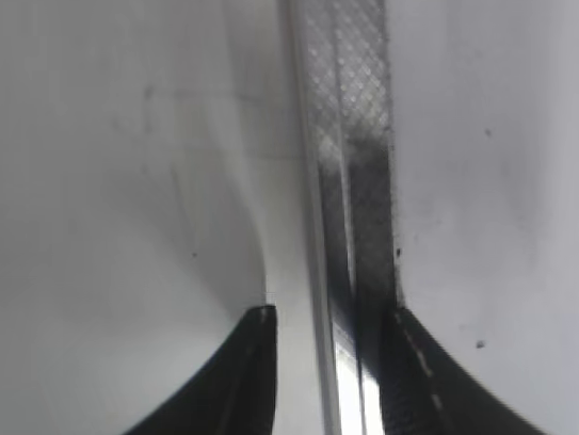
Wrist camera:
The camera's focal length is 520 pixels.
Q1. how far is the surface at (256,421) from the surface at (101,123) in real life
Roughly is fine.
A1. 3 inches

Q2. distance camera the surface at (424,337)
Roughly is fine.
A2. 4 inches

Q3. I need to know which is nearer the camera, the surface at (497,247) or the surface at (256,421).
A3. the surface at (256,421)

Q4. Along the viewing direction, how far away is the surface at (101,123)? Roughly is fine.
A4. 4 inches

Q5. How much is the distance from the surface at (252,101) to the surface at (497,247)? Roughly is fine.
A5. 3 inches

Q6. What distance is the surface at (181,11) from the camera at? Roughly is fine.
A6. 4 inches

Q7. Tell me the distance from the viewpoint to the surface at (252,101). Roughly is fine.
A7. 4 inches

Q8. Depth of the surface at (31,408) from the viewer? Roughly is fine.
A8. 5 inches

